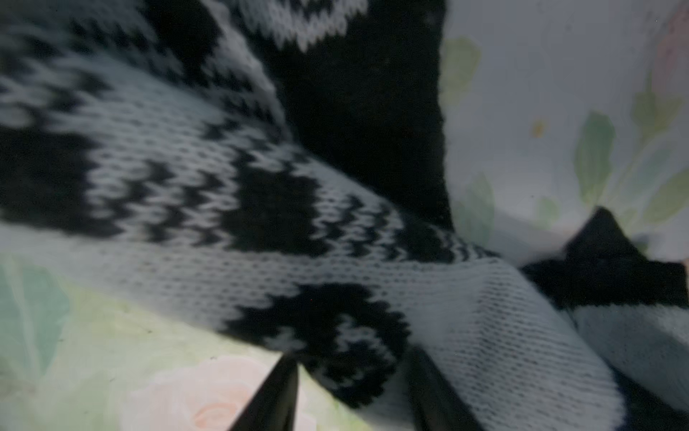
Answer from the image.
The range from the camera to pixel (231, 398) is 0.125 meters.
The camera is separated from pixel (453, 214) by 0.122 meters.
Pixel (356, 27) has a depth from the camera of 0.083 meters.
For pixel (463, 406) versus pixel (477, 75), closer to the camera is pixel (463, 406).
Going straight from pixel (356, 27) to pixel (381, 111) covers 0.027 meters.
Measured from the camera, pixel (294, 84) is 0.084 meters away.
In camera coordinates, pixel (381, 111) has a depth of 0.094 meters.
